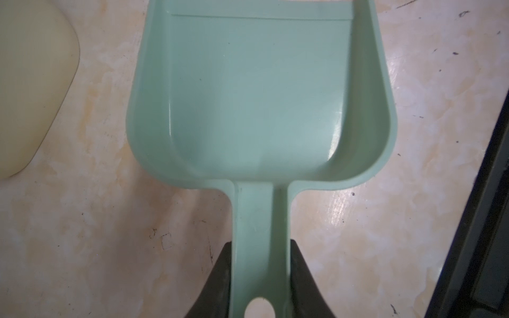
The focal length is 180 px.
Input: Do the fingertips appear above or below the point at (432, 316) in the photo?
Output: above
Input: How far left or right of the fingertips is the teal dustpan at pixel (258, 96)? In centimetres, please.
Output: right 0.3
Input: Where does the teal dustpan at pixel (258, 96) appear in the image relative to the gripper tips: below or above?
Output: above
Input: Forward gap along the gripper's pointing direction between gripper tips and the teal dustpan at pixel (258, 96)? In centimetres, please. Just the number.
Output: 7.0
